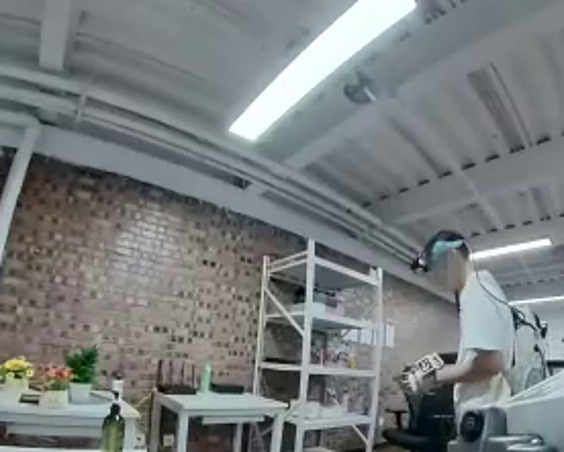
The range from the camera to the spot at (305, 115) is 2.07 meters.
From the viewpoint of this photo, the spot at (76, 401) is 0.83 meters away.
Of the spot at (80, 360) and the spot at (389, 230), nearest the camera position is the spot at (80, 360).
